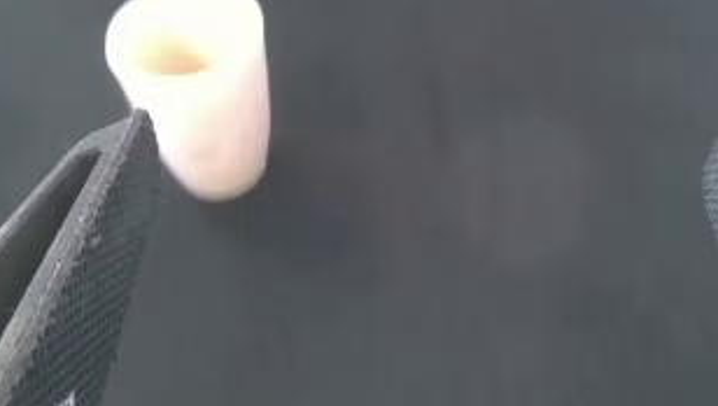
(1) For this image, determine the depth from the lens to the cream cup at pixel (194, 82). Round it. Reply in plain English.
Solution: 14 in.
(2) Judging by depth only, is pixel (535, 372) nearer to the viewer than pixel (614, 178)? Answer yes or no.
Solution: yes
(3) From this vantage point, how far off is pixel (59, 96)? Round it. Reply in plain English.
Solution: Estimated at 20 in.
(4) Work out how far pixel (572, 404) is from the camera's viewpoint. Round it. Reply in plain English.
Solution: Maybe 14 in.
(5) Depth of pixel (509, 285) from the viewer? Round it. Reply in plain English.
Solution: 16 in from the camera.
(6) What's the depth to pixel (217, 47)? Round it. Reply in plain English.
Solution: Depth: 16 in.
